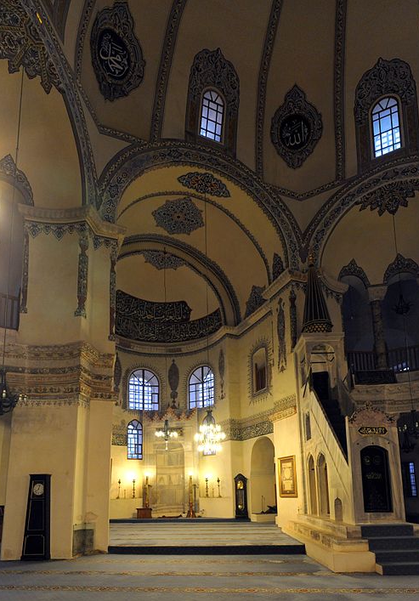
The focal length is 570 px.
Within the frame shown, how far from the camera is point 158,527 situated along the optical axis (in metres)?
15.5

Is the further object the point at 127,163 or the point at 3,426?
the point at 127,163

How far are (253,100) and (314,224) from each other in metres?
3.68

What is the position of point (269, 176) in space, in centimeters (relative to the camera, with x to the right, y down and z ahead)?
(165, -338, 1553)

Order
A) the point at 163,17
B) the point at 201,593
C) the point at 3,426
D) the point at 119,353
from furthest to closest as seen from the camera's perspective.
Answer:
1. the point at 119,353
2. the point at 163,17
3. the point at 3,426
4. the point at 201,593

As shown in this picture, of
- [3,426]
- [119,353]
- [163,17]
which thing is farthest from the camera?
[119,353]

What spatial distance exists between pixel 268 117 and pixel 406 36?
12.6 feet

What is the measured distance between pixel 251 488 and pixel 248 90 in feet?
37.1

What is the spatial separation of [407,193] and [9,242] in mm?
10159

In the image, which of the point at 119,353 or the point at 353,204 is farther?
the point at 119,353

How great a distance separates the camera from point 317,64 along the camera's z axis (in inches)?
582

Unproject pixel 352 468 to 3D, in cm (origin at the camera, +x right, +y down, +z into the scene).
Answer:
(228, 269, 912)

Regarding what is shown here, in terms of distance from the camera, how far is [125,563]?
378 inches

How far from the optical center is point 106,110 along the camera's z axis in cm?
1312

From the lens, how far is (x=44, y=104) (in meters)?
11.4

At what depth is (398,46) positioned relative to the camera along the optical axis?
548 inches

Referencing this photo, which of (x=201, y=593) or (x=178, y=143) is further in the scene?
(x=178, y=143)

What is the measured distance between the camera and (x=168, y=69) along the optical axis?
13781mm

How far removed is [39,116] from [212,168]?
4681 mm

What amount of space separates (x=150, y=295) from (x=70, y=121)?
400 inches

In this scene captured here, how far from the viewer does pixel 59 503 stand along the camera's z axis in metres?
10.4

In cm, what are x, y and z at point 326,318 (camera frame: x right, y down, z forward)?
(273, 41, 1326)

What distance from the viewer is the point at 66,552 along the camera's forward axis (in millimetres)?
10201
